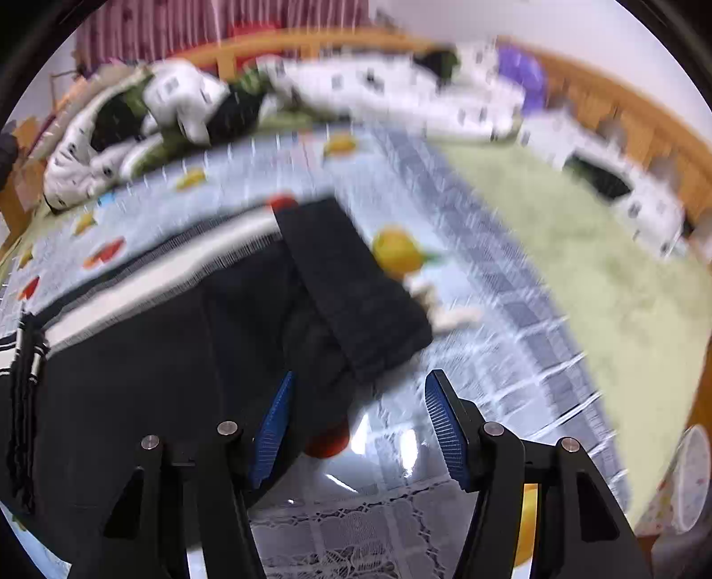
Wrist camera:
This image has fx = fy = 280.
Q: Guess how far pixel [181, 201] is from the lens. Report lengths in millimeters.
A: 319 millimeters
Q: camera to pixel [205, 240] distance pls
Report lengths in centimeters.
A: 20.3 centimeters
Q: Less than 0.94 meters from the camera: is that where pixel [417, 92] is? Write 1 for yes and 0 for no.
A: 1
